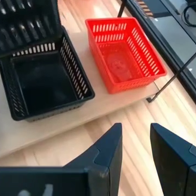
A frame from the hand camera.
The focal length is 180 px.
* **the black basket at <44, 81> left-right relation to gripper:** left
* **fingertip plane to the black basket at <44, 81>:** 208 millimeters
